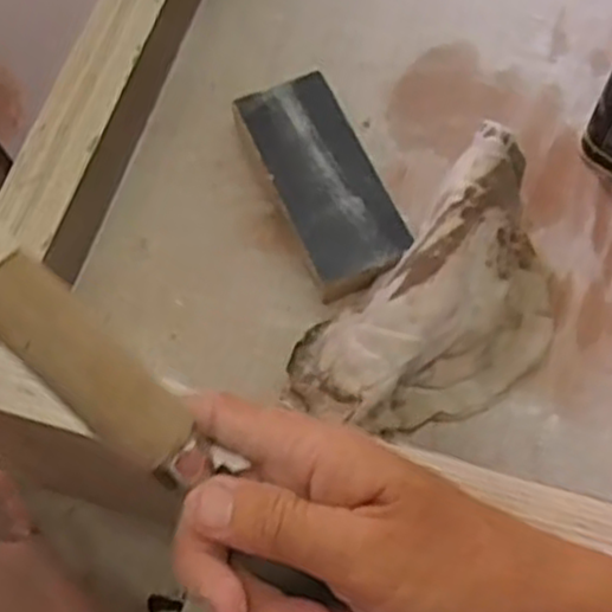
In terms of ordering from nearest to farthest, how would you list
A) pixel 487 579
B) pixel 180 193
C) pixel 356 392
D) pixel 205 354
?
1. pixel 487 579
2. pixel 356 392
3. pixel 205 354
4. pixel 180 193

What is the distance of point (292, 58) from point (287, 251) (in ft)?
0.411

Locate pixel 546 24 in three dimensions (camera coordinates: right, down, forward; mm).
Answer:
(141, -165, 511)

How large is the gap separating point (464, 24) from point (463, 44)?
1.5 cm

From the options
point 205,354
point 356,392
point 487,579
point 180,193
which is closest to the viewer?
point 487,579

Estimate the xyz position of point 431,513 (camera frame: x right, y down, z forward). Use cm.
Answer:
(3.9, 6.4, 26.5)

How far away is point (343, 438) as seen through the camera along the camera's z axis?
279 mm

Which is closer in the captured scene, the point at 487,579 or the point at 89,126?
the point at 487,579

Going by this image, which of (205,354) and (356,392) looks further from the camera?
(205,354)

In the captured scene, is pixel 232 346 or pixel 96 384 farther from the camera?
pixel 232 346

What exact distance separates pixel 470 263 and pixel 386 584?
0.182 m

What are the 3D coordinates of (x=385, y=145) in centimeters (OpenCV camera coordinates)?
(4.4, -8.9, 48.2)

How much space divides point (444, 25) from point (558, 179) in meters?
0.120

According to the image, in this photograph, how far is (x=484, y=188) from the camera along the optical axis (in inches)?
15.80

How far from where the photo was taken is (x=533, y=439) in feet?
1.336

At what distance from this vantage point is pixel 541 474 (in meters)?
0.399

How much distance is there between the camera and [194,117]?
501 mm

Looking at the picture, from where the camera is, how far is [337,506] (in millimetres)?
272

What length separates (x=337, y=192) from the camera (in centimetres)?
44.6

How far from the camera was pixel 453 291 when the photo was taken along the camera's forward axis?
387 millimetres

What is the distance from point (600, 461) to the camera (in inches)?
15.87

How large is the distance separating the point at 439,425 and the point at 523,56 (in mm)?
232

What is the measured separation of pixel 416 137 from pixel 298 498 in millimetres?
267
